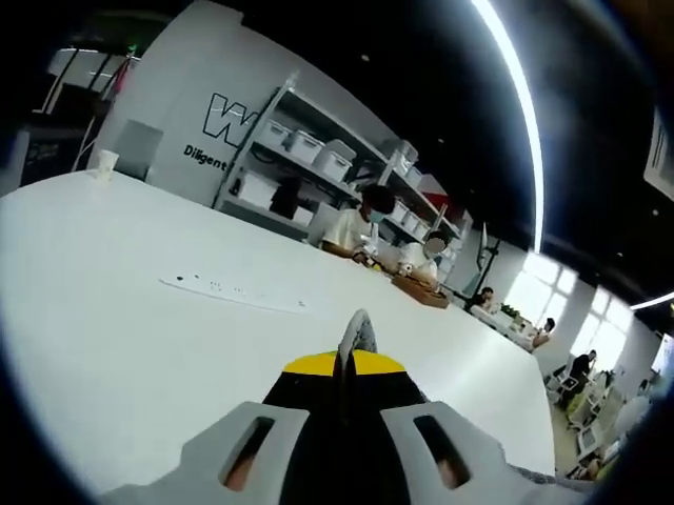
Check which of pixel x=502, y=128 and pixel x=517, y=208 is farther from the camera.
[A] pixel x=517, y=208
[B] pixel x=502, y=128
A
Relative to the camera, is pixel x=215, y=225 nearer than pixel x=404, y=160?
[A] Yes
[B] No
A
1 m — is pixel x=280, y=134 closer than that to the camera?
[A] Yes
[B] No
B
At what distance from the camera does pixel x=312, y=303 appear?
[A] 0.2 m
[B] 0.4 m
B
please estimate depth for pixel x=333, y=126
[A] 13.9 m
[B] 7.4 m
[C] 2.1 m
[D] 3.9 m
C
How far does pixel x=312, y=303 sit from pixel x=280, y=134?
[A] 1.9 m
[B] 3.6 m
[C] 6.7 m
A
